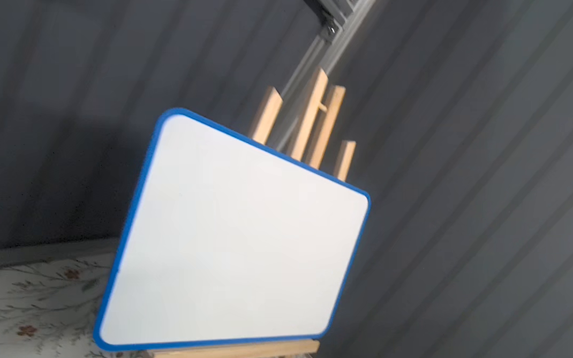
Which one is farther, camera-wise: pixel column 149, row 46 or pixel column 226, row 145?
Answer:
Pixel column 149, row 46, it's more distant.
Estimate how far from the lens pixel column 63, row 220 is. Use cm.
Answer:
It's 54.2 centimeters away.
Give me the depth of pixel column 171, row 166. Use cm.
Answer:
Depth: 34.3 centimeters.
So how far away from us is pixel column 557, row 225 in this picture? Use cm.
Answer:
It's 44.9 centimeters away.
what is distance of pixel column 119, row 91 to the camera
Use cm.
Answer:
48.1 centimeters, roughly.
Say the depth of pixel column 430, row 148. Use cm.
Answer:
55.9 centimeters, roughly.
